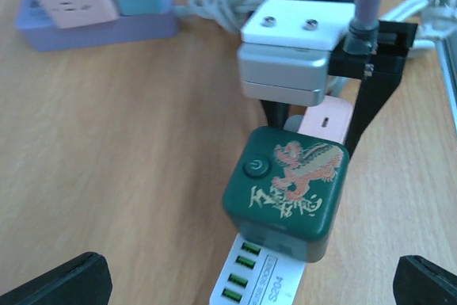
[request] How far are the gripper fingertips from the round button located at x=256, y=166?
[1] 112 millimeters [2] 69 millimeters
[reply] [2]
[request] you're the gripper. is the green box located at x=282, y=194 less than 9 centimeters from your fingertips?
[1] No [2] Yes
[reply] [2]
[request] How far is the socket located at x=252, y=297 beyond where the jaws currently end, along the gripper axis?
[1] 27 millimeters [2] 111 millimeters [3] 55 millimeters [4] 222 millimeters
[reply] [3]
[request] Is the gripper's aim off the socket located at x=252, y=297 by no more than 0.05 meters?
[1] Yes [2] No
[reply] [2]
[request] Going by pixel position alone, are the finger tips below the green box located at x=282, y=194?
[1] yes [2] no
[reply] [1]
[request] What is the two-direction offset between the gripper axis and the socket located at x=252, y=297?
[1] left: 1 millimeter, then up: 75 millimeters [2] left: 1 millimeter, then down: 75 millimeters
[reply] [2]
